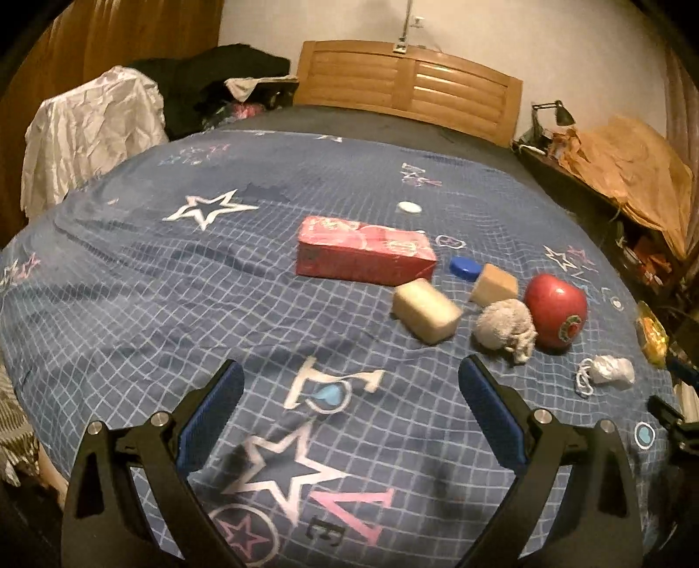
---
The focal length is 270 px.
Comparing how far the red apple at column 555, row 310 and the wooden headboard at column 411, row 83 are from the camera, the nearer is the red apple.
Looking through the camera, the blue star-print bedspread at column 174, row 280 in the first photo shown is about 22.7 cm away.
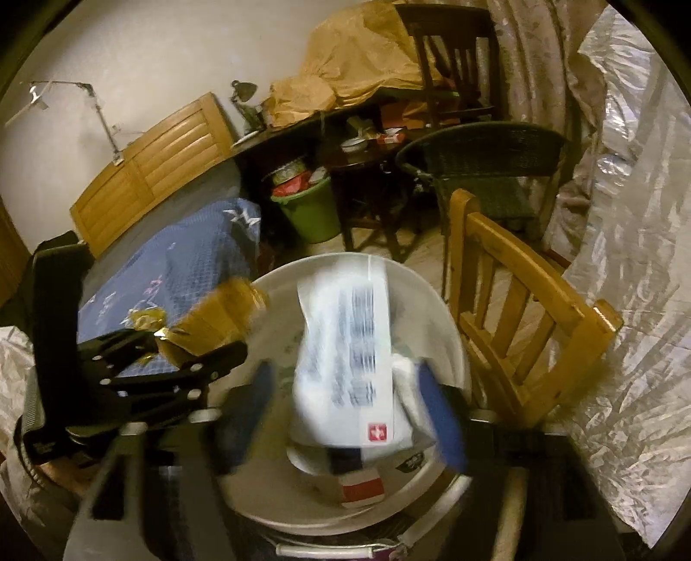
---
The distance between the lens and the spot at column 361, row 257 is 25.9 cm.
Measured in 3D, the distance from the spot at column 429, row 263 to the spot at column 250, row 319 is 93.9 cm.
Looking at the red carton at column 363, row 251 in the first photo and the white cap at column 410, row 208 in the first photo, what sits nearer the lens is the red carton.
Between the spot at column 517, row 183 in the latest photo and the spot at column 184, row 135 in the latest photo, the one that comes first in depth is the spot at column 517, row 183 in the latest photo.
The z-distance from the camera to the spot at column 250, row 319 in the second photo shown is 21.3 cm.
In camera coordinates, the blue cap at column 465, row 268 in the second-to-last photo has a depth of 28.4 cm.
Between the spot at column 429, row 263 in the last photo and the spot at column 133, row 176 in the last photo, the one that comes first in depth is the spot at column 429, row 263 in the last photo.
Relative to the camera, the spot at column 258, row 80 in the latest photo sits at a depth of 130.3 cm.
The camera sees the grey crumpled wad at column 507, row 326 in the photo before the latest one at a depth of 18.9 cm.
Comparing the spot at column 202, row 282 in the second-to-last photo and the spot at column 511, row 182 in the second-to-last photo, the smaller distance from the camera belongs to the spot at column 202, row 282 in the second-to-last photo.
